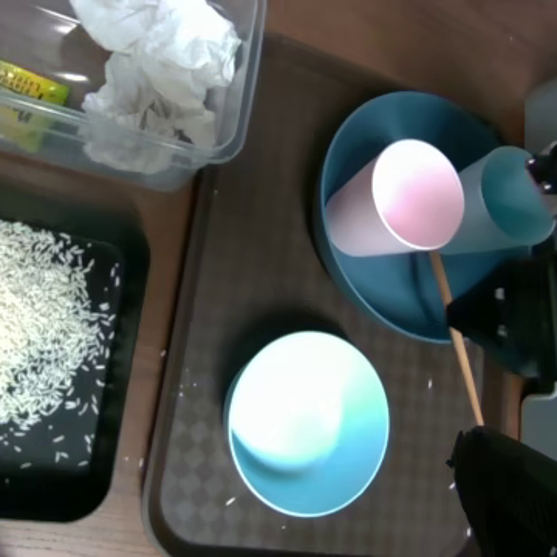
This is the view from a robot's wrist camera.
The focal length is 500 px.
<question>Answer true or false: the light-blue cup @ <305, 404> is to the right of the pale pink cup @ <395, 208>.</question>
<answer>false</answer>
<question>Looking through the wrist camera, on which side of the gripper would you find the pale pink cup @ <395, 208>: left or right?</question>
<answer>right</answer>
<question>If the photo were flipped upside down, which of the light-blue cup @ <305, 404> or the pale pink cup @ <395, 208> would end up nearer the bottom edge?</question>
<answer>the pale pink cup</answer>
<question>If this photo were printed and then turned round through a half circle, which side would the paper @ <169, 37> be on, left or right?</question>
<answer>right</answer>
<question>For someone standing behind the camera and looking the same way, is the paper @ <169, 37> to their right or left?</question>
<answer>left</answer>
